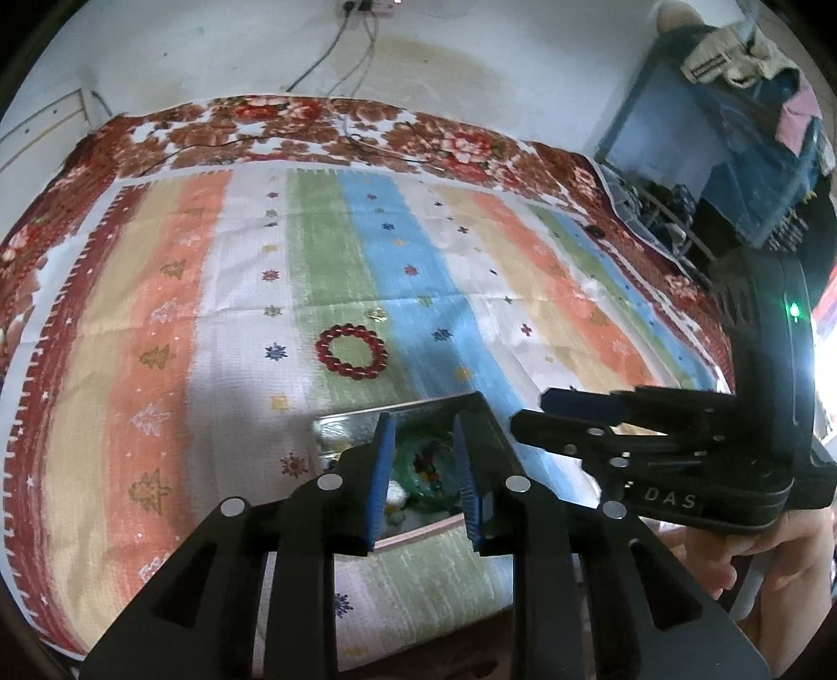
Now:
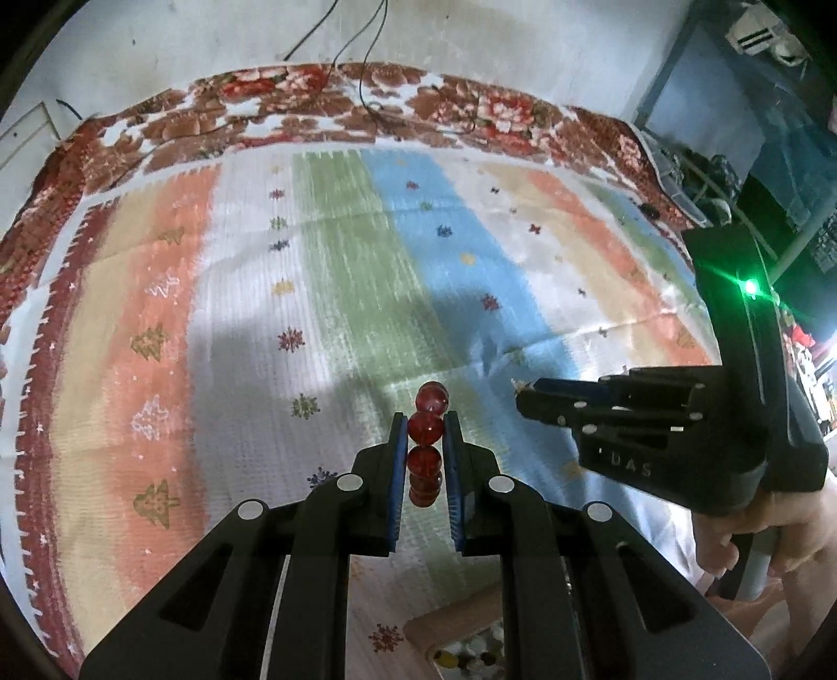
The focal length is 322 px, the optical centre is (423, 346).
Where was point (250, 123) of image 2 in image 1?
[255, 142]
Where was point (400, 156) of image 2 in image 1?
[367, 176]
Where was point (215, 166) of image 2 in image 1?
[228, 171]
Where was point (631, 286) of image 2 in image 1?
[548, 276]
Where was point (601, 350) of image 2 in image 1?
[504, 311]
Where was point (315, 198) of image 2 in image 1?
[299, 199]
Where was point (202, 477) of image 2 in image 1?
[195, 341]
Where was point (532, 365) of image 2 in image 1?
[437, 309]
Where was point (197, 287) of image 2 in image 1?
[212, 243]
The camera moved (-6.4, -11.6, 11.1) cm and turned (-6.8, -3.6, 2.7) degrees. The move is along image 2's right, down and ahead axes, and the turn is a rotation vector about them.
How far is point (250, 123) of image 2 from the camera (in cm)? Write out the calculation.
Match in image 1: (255, 142)
Lens distortion: too large to triangulate
Estimated depth ≈ 44.6 cm
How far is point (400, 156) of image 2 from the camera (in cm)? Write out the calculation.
Match in image 1: (367, 176)
Lens distortion: too large to triangulate
Estimated depth ≈ 46.4 cm
